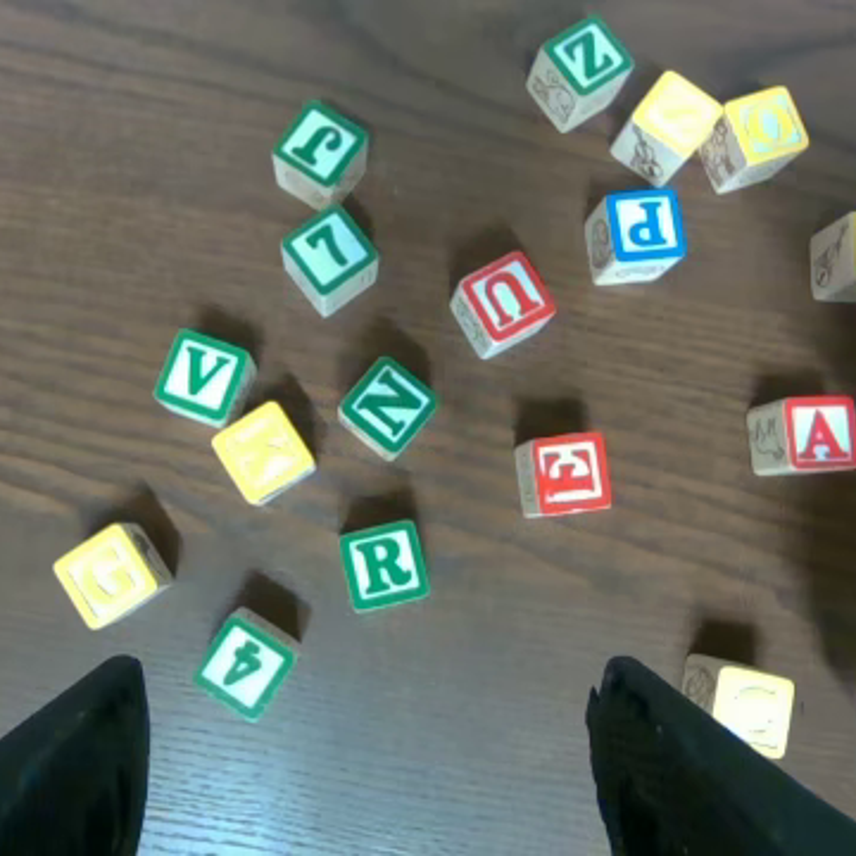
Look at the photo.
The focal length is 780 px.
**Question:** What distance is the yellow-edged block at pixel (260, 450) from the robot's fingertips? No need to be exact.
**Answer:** The separation between the fingertips and the yellow-edged block at pixel (260, 450) measures 21cm.

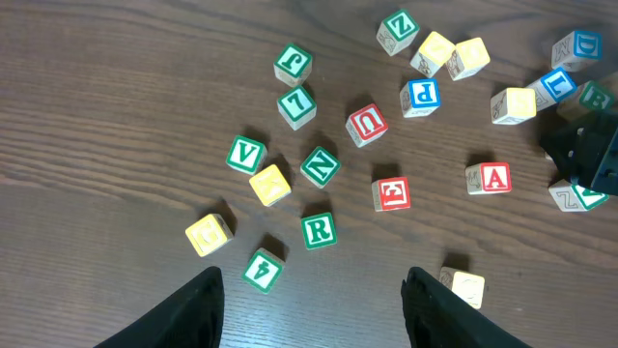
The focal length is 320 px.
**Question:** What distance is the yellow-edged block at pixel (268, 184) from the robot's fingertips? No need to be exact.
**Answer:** The separation between the fingertips and the yellow-edged block at pixel (268, 184) measures 21cm.

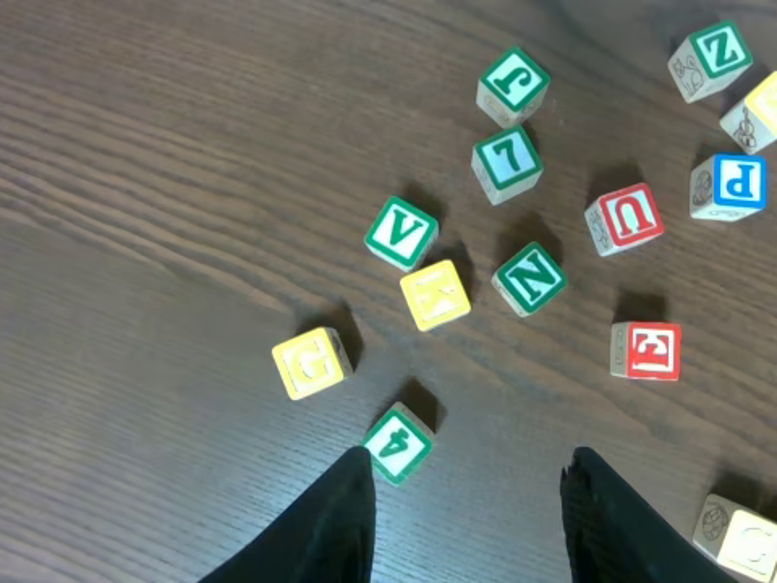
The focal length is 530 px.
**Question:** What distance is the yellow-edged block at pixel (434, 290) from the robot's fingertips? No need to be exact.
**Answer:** The separation between the fingertips and the yellow-edged block at pixel (434, 290) measures 19cm.

